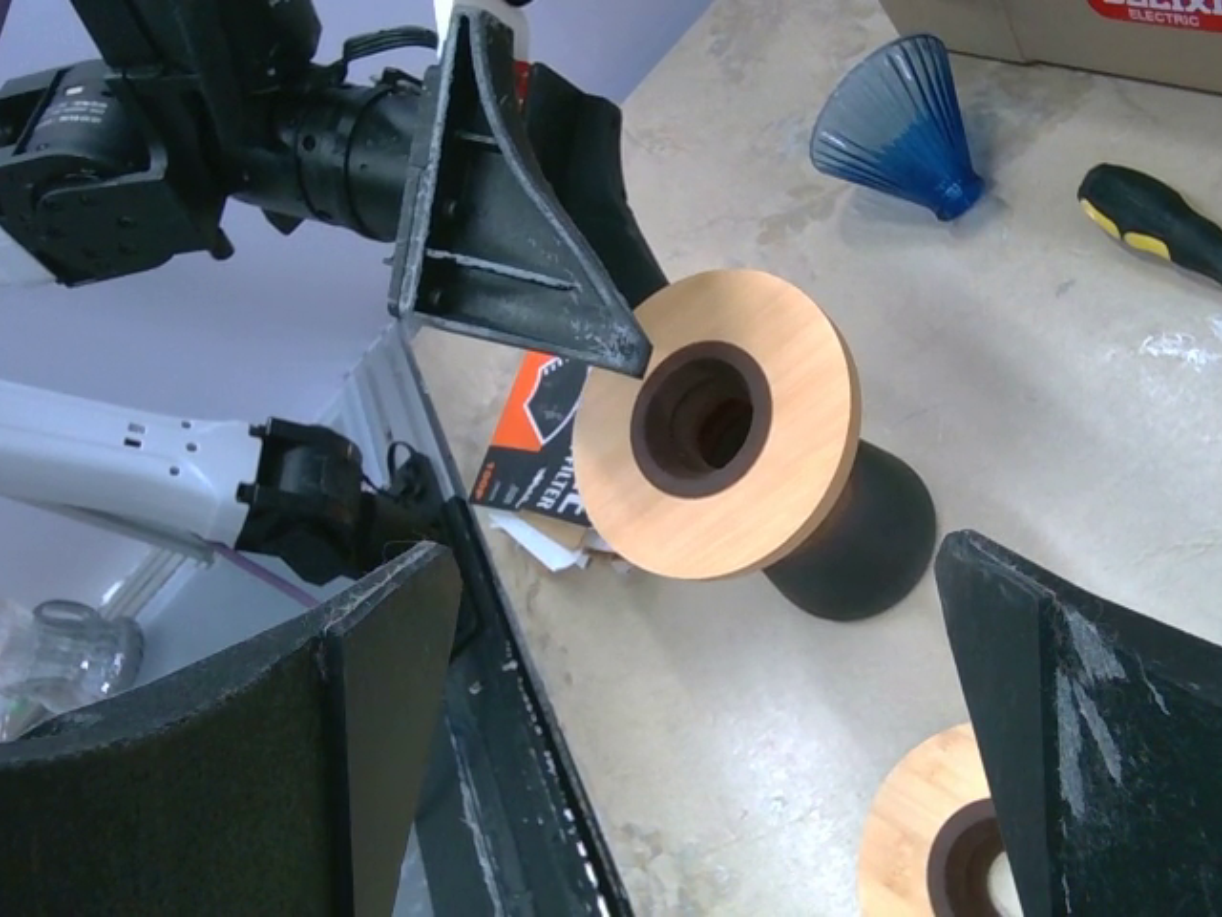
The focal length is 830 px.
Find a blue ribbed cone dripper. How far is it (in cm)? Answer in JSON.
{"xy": [890, 132], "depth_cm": 46.0}
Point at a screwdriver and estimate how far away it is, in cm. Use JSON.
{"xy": [1137, 209], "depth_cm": 38.1}
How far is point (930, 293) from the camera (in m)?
0.462
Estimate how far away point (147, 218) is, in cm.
30.5
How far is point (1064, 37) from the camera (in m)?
0.436
